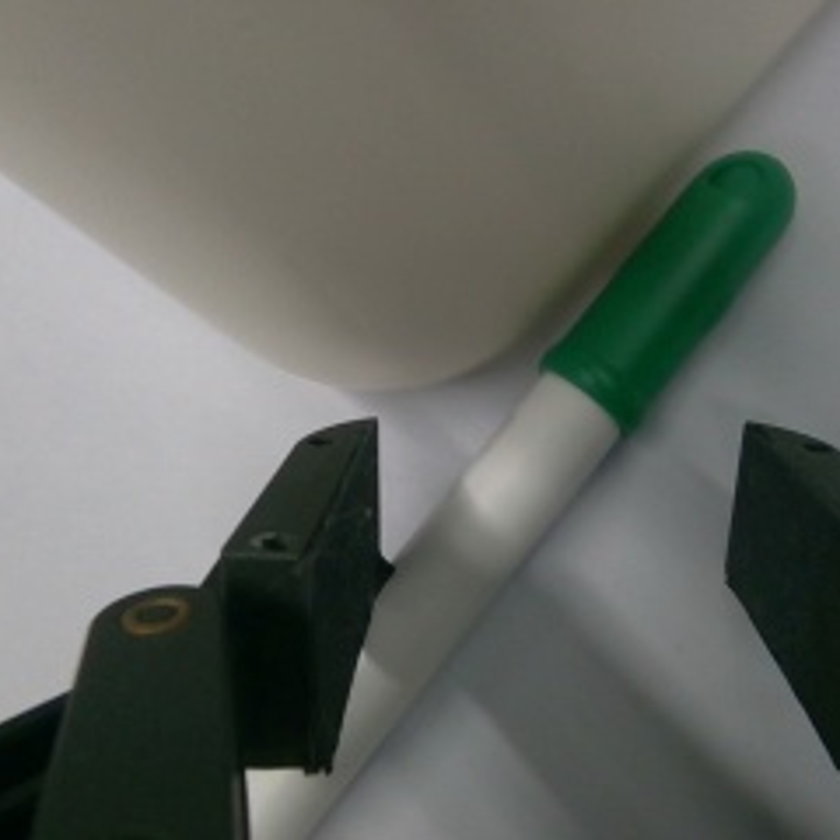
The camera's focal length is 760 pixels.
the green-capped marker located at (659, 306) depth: 4.3 inches
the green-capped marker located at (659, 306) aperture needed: 0.6 inches
